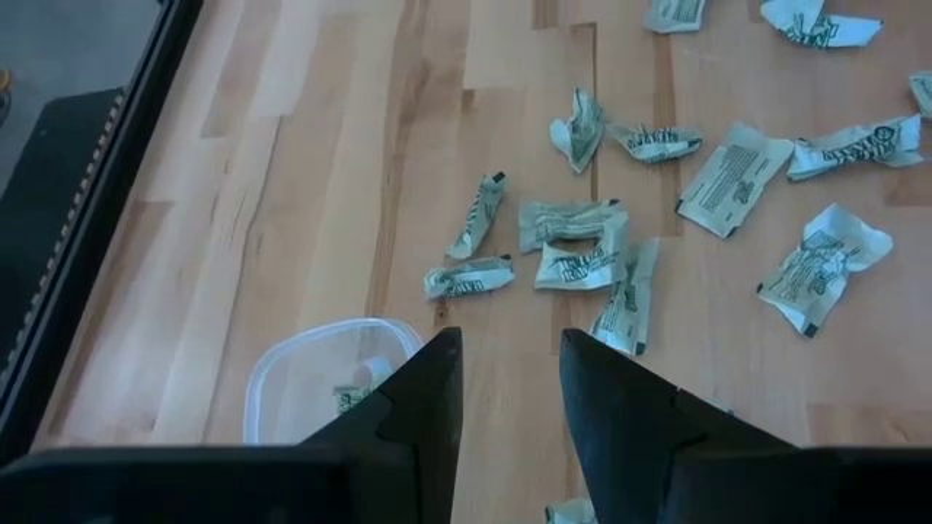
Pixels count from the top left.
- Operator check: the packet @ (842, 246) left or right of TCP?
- Right.
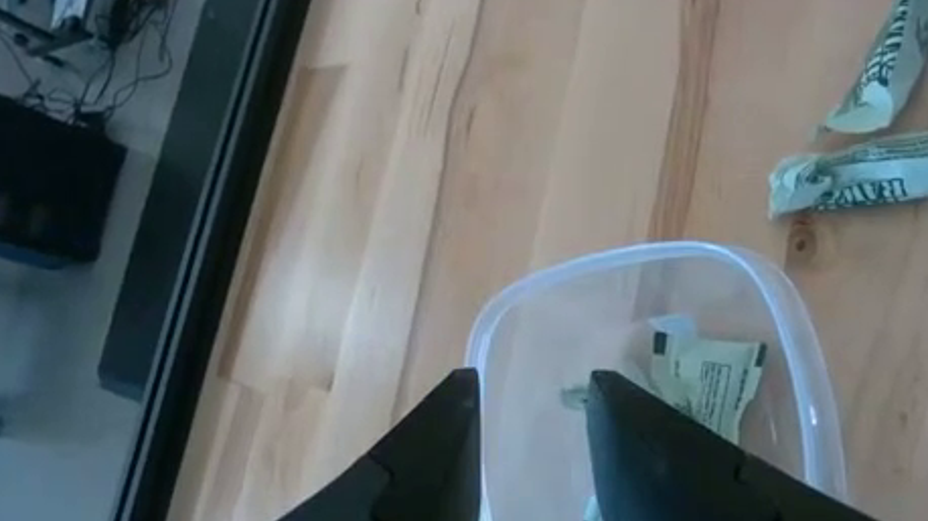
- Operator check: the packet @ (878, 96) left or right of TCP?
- Right.
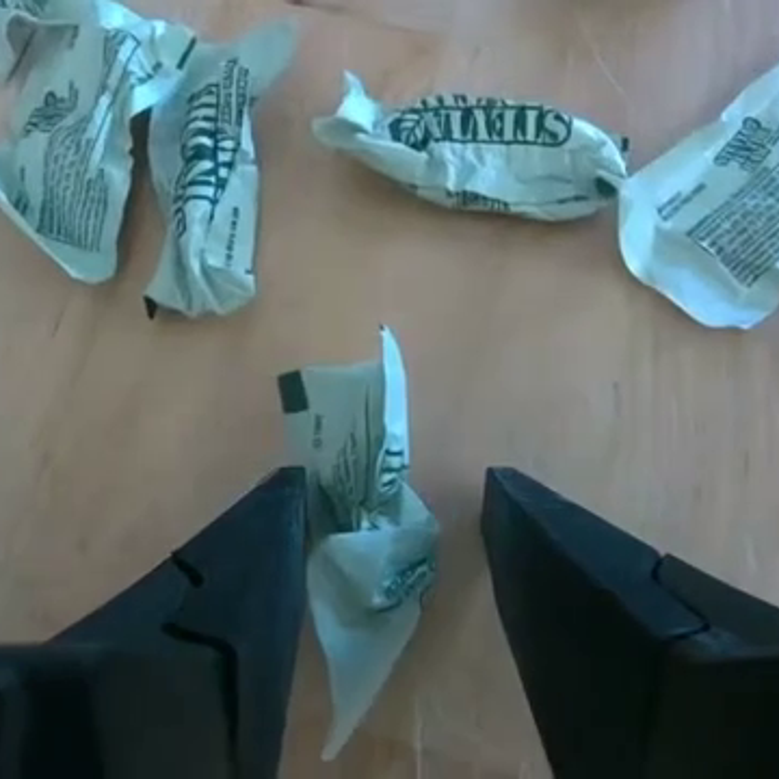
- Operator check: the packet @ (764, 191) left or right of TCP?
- Right.
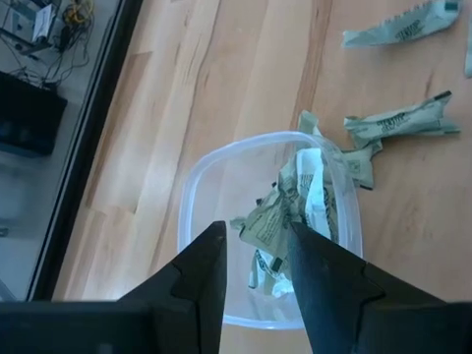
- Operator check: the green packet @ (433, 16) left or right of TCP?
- Right.
